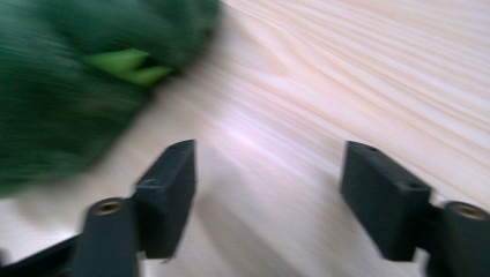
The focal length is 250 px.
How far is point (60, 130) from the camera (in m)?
0.104
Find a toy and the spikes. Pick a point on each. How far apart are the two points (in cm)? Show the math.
Toy: pixel (64, 81), depth ≈ 9.7 cm
Spikes: pixel (126, 65), depth ≈ 11.4 cm
Offset across the image ≈ 2.0 cm
Depth offset = 11.4 - 9.7 = 1.7 cm
Straight-line distance = √(offset across the image² + depth offset²) = √(2.0² + 1.7²) = 2.6 cm
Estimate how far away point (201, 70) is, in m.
0.149
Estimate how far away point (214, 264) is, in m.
0.099
